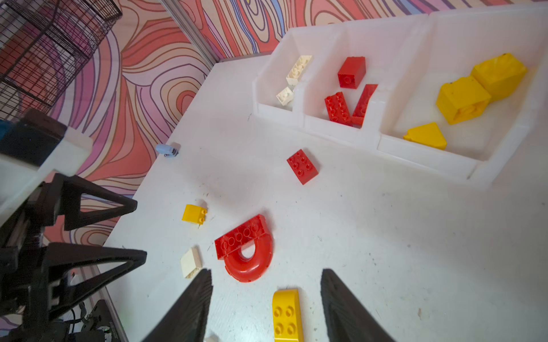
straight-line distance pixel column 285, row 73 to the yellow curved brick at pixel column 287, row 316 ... 0.422 m
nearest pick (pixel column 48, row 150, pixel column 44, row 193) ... Pixel column 48, row 150
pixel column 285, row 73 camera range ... 0.433 m
